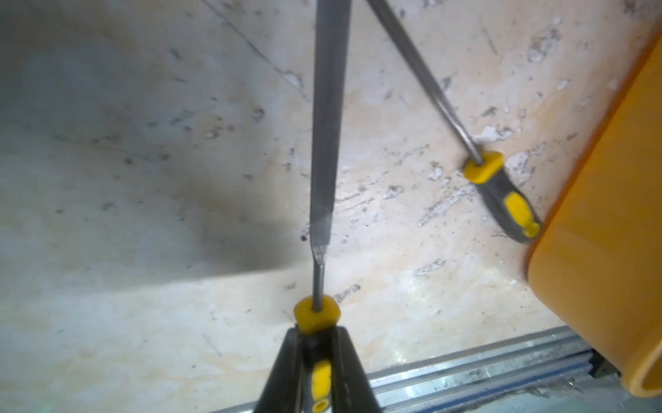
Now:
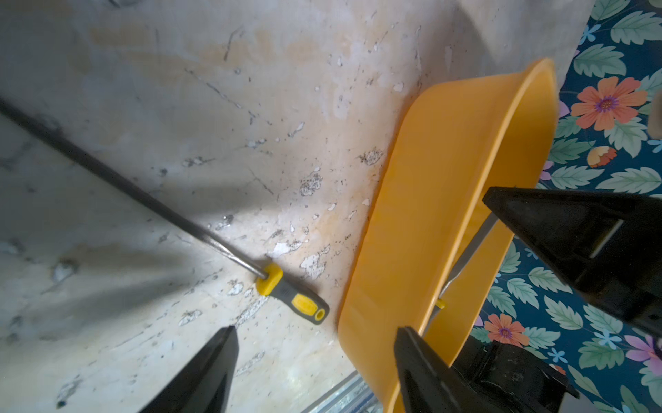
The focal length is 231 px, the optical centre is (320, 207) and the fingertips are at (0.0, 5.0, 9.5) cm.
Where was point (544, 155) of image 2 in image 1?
out of view
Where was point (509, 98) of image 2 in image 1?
out of view
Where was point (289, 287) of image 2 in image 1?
[504, 180]
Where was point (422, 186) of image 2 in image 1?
out of view
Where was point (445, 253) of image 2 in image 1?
out of view
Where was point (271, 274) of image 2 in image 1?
[488, 159]
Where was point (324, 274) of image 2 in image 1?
[529, 185]
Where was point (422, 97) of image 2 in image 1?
out of view
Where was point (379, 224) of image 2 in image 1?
[634, 119]
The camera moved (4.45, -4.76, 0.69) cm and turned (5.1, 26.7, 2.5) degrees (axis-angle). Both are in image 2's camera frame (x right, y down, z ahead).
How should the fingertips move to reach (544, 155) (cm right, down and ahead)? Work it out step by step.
Match in image 1: out of view, so can't triangulate
Depth by eye ≈ 19.5 cm
Right of the camera ≈ 19.0 cm
Down from the camera ≈ -4.2 cm
Offset = (right, down, depth) − fingertips = (19.0, -4.2, 19.5) − (0.0, 5.0, 9.5) = (19.0, -9.2, 10.0) cm
Between the fingers? no
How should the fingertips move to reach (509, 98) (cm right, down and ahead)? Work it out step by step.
Match in image 1: out of view, so can't triangulate
Depth by eye ≈ 11.3 cm
Right of the camera ≈ 9.3 cm
Down from the camera ≈ -5.1 cm
Offset = (right, down, depth) − fingertips = (9.3, -5.1, 11.3) − (0.0, 5.0, 9.5) = (9.3, -10.1, 1.8) cm
Between the fingers? no
